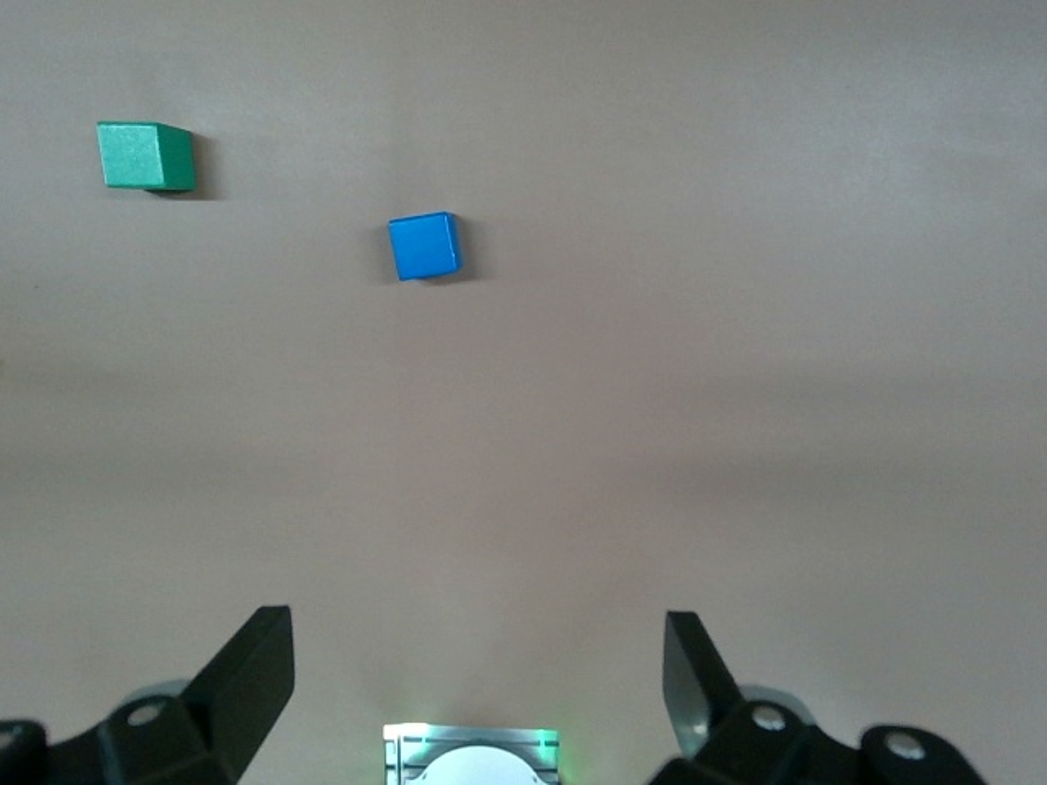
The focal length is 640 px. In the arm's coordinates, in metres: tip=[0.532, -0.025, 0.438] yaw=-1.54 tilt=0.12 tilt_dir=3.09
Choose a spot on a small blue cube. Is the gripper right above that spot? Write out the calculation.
Small blue cube: at (427, 252)
Going straight down, the gripper lands at: (516, 348)
Offset right in the picture ≈ -0.071 m
Offset up in the picture ≈ 0.088 m
Picture right, in the arm's axes = (cos(yaw), sin(yaw)) = (cos(-1.54), sin(-1.54)) = (0.031, -1.000)
Picture up, in the arm's axes = (-sin(yaw), cos(yaw)) = (1.000, 0.031)
Move = offset right × picture right + offset up × picture up = -0.071 × (0.031, -1.000) + 0.088 × (1.000, 0.031) = (0.086, 0.074) m
Target = tip + move = (0.532, -0.025) + (0.086, 0.074) = (0.618, 0.049) m
Distance to move = √(0.086² + 0.074²) = 0.113 m
Lined up (within 0.02 m)? 0.113 ≥ 0.02, so no
